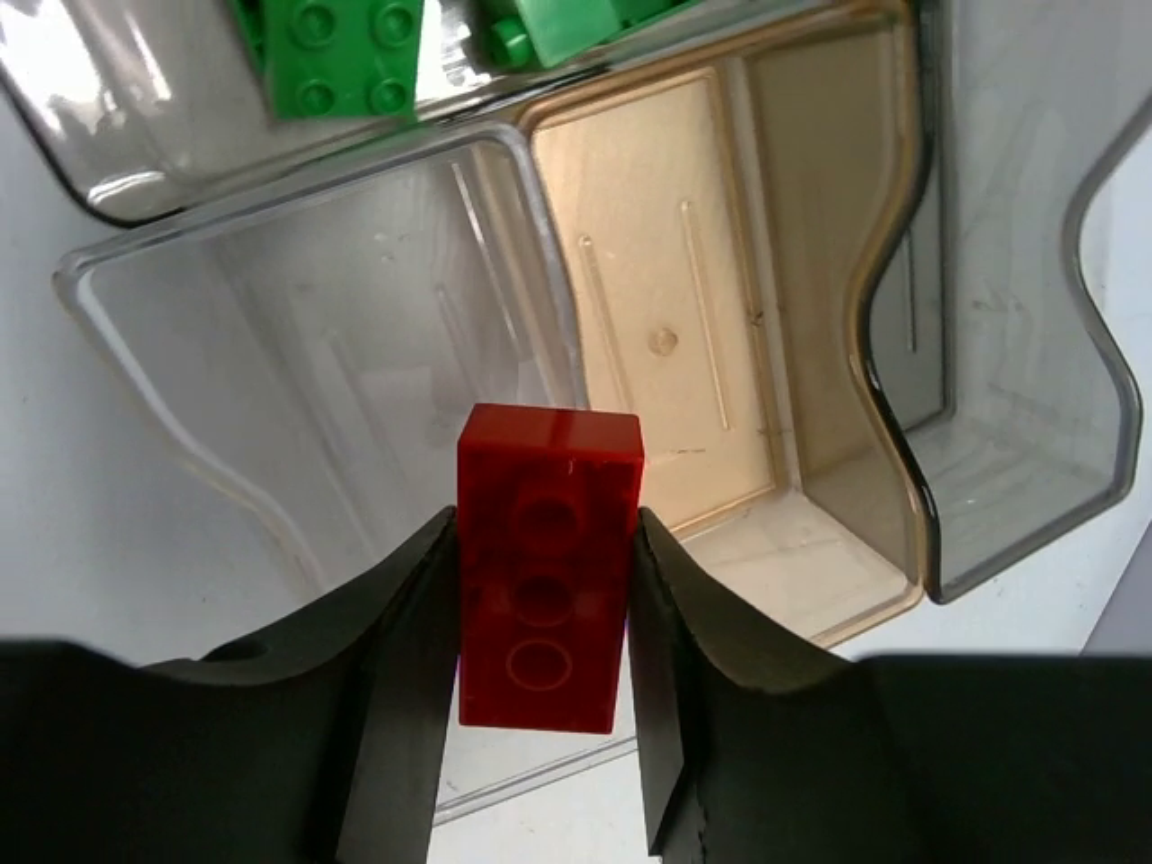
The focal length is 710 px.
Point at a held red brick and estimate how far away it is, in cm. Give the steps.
Pixel: (544, 614)
Opposite edges: (533, 730), (553, 408)
Size in the image = √((553 - 533)² + (730 - 408)²) = 323 px
True size ≈ 6.5 cm
Depth = focal length · true size / size in the image = 710 · 6.5 / 323 = 14.3 cm
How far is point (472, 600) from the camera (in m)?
0.13
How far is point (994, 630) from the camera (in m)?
0.34
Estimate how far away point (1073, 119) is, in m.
0.19
